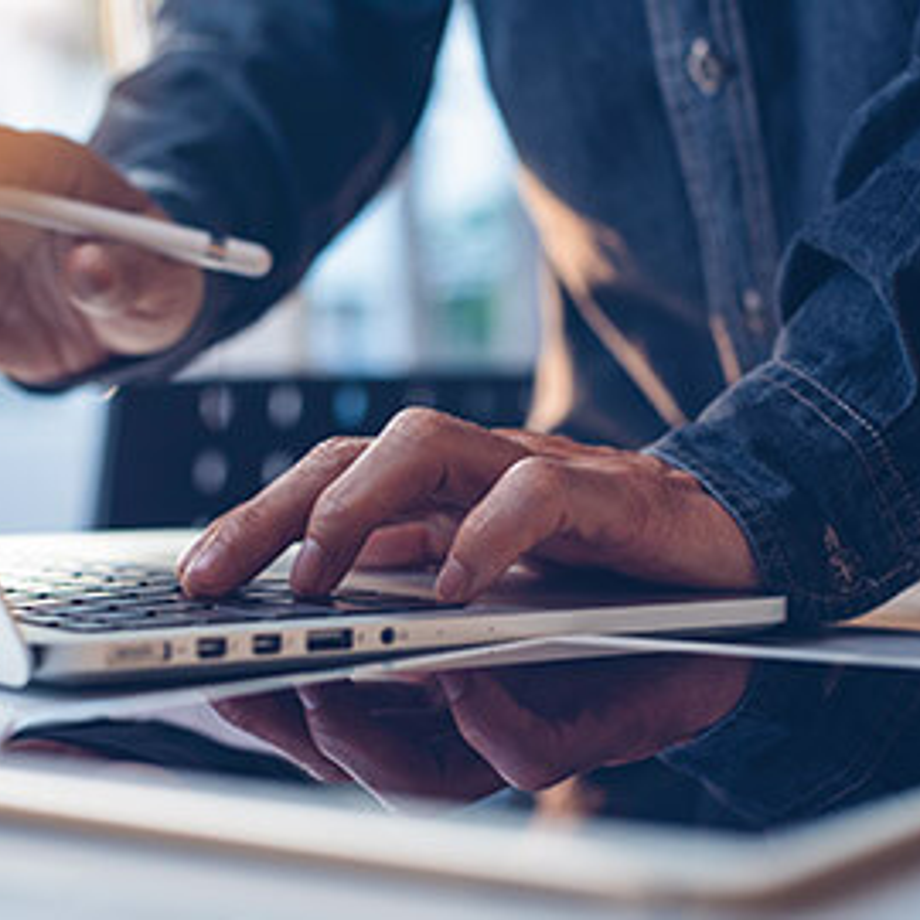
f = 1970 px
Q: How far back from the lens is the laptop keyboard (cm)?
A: 52 cm.
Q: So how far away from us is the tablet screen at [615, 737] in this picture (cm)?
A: 41 cm.
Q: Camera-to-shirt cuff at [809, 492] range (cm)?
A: 57 cm.
